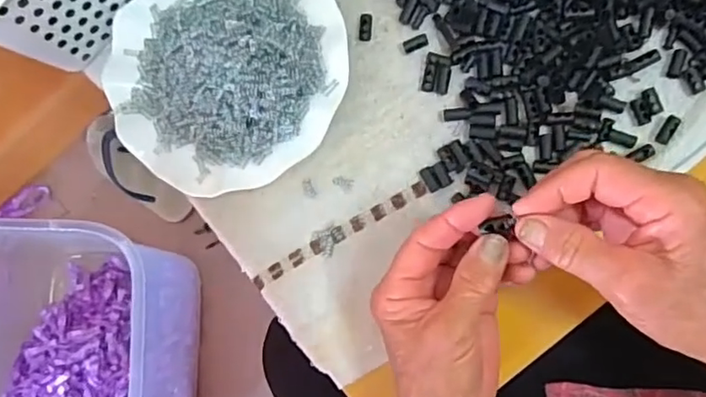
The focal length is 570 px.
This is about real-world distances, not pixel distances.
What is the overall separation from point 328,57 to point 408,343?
21.9cm

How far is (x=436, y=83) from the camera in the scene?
0.42m

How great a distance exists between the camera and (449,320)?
29.9 centimetres

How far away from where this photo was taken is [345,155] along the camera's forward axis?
431mm

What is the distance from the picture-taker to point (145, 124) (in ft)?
1.46

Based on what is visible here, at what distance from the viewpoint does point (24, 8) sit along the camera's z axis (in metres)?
0.39

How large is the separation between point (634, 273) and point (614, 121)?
16.6cm

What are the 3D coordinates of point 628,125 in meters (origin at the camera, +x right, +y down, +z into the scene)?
(0.189, -0.049, 0.393)

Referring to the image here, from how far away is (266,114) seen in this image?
16.03 inches

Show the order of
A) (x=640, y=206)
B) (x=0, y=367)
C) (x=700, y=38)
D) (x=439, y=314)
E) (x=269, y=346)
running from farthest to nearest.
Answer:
(x=0, y=367), (x=269, y=346), (x=700, y=38), (x=439, y=314), (x=640, y=206)

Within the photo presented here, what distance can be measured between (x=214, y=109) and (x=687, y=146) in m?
0.33

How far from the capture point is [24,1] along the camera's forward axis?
0.38 metres

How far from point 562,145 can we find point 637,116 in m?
0.05

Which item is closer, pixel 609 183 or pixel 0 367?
pixel 609 183

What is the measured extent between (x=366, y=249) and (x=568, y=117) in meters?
0.17

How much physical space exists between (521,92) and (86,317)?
2.661 ft

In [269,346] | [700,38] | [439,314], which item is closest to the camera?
[439,314]

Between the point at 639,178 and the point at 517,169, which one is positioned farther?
the point at 517,169

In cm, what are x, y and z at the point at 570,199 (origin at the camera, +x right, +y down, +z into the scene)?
(11.0, 0.1, 28.7)

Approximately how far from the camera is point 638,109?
0.39 m

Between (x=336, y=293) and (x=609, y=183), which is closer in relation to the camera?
(x=609, y=183)

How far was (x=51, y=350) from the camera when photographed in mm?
902

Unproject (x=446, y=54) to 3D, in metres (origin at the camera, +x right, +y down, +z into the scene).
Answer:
(0.069, -0.104, 0.427)
